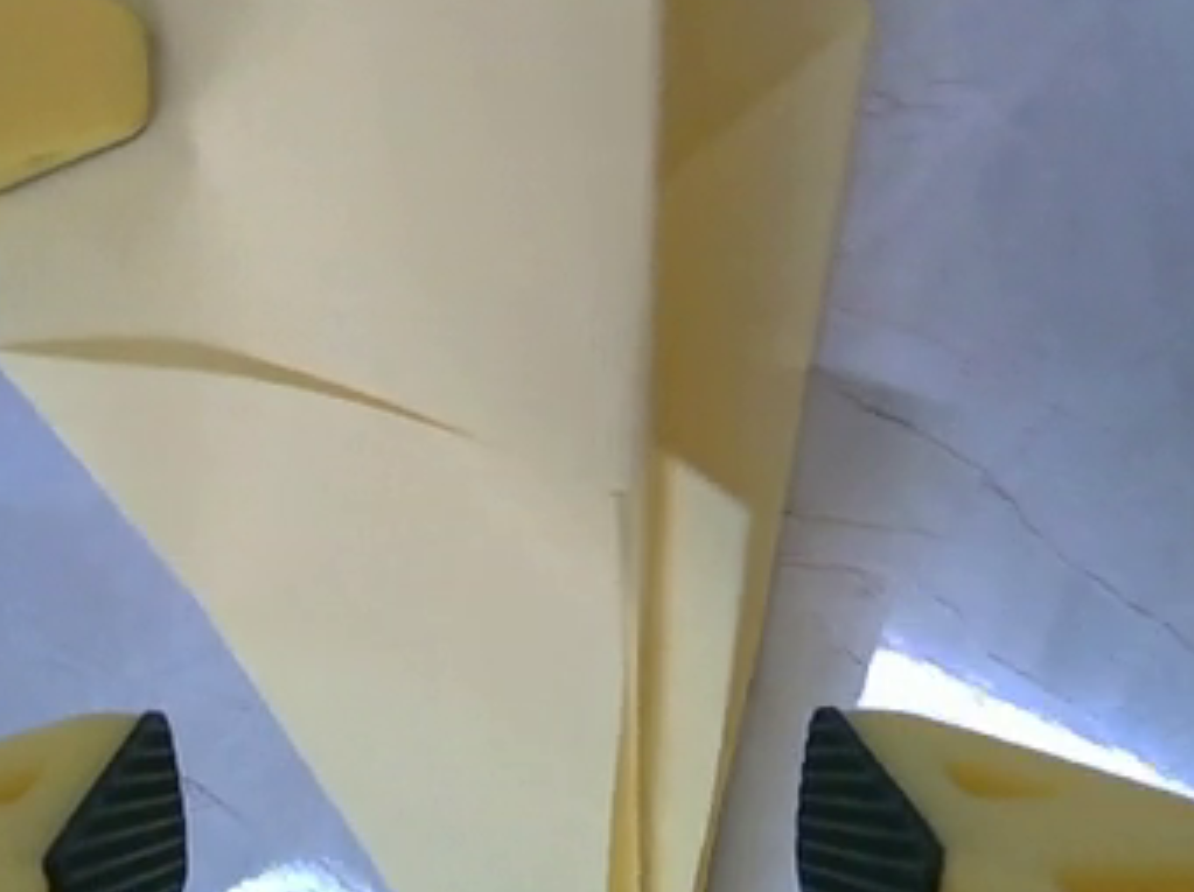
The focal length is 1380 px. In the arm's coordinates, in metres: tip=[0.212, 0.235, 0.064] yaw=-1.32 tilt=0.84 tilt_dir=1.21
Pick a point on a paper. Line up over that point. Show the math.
Paper: at (425, 330)
Spot straight below the gripper: (894, 603)
Error right in the image ≈ -0.046 m
Error up in the image ≈ 0.026 m
Image right, in the arm's axes = (cos(yaw), sin(yaw)) = (cos(-1.32), sin(-1.32)) = (0.248, -0.969)
Image up, in the arm's axes = (-sin(yaw), cos(yaw)) = (0.969, 0.248)
Move = error right * image right + error up * image up = -0.046 * (0.248, -0.969) + 0.026 * (0.969, 0.248) = (0.014, 0.051) m
New position = tip + move = (0.212, 0.235) + (0.014, 0.051) = (0.226, 0.286) m
Distance to move = sqrt(0.014^2 + 0.051^2) = 0.053 m
Lined up before the move (within 0.02 m)? 0.053 >= 0.02, so no
